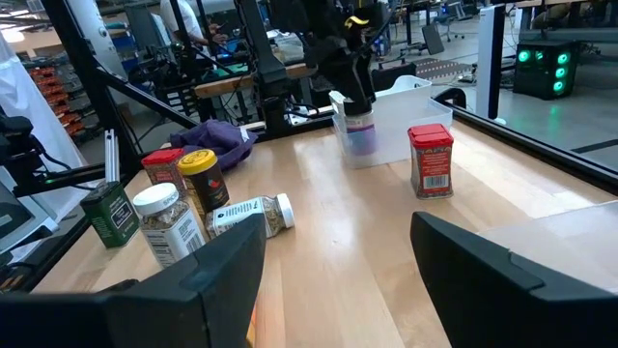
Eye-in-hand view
I'd like to know the vertical offset, gripper frame, from my fingers' line to the jar at [170, 228]. Shift 4.8 inches down to line up.
How far does the arm still need to advance before the fingertips are even with the jar at [170, 228]? Around 7.8 inches to go.
The red-capped container at [430, 135] on the left side of the tool? (Y/N) N
left/right distance from the fingertips to the jar at [170, 228] Approximately 6.4 inches to the left.
